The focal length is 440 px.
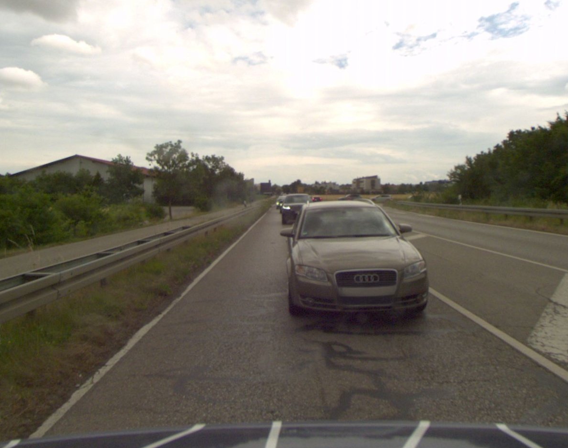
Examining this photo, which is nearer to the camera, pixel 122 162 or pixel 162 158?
pixel 162 158

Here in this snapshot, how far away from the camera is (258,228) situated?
22066 millimetres

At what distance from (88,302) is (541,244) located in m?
12.3

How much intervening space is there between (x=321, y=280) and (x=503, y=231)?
47.0 ft

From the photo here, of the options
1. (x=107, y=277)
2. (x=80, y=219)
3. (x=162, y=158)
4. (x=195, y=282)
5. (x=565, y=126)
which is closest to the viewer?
(x=107, y=277)

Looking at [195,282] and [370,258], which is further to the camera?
[195,282]

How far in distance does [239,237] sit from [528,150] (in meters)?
23.0

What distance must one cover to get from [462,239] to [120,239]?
13.8 meters

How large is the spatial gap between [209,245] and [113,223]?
45.1 ft

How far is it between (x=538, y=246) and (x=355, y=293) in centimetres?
990

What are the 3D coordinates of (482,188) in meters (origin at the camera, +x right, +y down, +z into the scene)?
(18.73, -3.46, 41.49)

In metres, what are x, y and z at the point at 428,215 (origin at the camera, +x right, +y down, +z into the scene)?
(9.19, -0.58, 28.15)

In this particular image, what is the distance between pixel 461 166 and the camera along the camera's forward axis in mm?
43035

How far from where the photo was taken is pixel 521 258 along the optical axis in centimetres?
1053

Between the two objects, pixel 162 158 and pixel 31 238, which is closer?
pixel 31 238

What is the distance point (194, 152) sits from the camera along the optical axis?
122 feet

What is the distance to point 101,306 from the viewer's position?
586 centimetres

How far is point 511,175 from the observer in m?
29.9

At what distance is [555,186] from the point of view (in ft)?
92.8

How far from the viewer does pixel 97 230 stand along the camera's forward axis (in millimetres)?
21285

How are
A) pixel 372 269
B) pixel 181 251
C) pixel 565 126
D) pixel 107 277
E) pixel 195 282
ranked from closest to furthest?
pixel 372 269 < pixel 107 277 < pixel 195 282 < pixel 181 251 < pixel 565 126

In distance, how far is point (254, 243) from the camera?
15516 millimetres

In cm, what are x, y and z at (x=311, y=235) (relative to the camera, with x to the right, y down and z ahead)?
(47, 18, 757)
